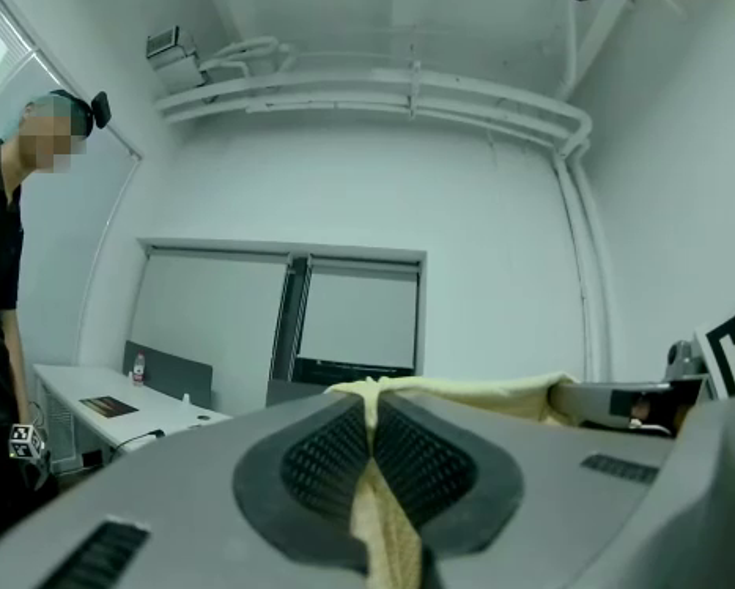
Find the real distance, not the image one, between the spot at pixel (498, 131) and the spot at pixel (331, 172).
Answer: 1.42 metres.
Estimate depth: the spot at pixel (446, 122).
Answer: 1.56 metres.
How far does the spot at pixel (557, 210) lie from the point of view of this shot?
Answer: 1.37 metres.
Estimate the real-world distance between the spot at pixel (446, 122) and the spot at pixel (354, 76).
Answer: 0.84 metres.
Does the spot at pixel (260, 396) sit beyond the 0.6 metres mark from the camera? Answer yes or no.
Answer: Yes.
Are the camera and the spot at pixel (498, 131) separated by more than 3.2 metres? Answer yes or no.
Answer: No.
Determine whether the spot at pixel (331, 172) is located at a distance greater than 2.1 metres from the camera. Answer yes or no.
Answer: No.
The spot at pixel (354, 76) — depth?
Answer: 1.13 metres.
